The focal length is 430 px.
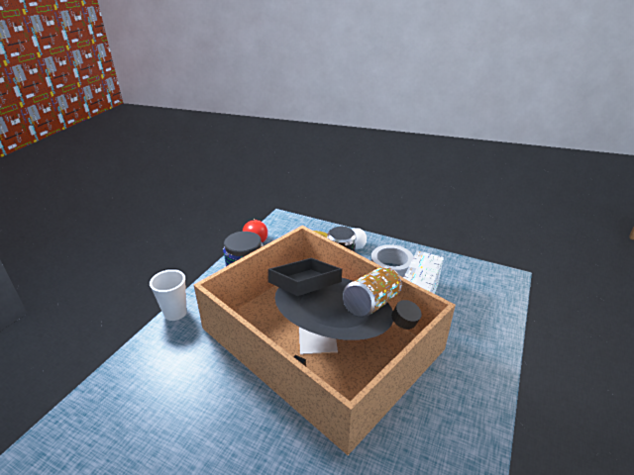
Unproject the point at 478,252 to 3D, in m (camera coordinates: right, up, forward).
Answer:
(0.913, -0.087, 2.443)

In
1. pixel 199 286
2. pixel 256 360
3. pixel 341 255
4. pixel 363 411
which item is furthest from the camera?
pixel 341 255

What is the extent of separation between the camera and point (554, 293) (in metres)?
2.157

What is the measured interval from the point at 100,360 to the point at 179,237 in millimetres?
933

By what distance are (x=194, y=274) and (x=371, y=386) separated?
1.788m

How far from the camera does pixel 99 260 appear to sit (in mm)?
2385

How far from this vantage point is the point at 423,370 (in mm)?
811

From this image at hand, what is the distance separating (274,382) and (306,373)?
121 millimetres

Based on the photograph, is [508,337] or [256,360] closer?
[256,360]

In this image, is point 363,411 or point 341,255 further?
point 341,255

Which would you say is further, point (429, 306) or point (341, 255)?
point (341, 255)

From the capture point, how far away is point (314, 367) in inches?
32.45

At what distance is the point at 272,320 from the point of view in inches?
36.59

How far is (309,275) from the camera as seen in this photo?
0.900 metres

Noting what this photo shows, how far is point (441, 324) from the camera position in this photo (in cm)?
78.0

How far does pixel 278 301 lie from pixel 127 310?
1.526m

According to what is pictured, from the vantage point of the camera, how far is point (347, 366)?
826 millimetres

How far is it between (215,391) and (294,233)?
386 mm

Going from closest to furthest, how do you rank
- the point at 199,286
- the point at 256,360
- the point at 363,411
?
the point at 363,411, the point at 256,360, the point at 199,286

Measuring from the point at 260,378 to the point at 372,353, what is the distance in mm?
223

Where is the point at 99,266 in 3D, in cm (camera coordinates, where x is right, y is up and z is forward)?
(-117.5, -15.8, 234.1)

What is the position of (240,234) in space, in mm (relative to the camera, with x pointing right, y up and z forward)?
(-175, 8, 986)

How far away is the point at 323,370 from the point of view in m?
0.818
